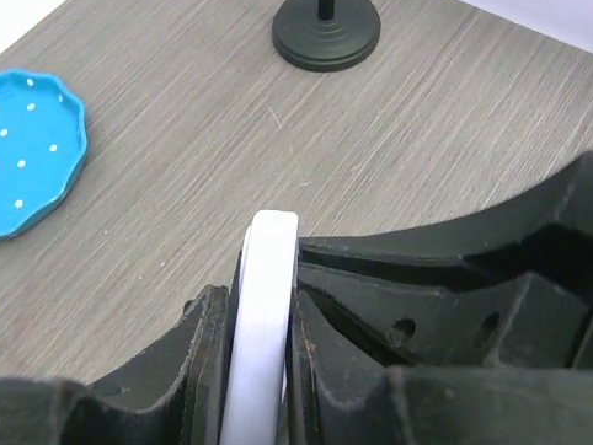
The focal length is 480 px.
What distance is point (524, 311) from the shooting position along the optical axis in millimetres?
88

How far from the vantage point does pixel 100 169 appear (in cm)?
44.9

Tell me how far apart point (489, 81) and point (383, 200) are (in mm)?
171

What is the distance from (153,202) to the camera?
16.98 inches

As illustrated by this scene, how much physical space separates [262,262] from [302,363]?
0.030 metres

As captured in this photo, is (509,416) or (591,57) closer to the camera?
(509,416)

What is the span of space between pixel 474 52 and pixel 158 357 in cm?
49.9

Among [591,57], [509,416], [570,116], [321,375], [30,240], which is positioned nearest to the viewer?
[509,416]

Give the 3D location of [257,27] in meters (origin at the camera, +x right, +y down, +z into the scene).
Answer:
(-0.043, -0.211, 0.528)

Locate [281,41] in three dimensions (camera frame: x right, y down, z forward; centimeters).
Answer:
(-1.6, -18.4, 49.8)

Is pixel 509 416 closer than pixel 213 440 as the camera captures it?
Yes

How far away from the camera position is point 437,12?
52.8cm

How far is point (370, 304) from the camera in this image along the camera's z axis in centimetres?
14.1

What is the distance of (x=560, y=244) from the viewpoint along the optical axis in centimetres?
10.3

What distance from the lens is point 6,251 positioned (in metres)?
0.412

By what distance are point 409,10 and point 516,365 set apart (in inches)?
20.46

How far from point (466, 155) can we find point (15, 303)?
0.414m

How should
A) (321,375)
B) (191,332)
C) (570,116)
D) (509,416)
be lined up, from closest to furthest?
(509,416) → (321,375) → (191,332) → (570,116)

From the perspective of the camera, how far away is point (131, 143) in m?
0.462

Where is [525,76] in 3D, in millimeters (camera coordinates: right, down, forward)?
(220, -140, 484)

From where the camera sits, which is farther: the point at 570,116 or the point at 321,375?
the point at 570,116

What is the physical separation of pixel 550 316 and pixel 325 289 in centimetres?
8.1

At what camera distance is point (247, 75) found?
0.497 metres
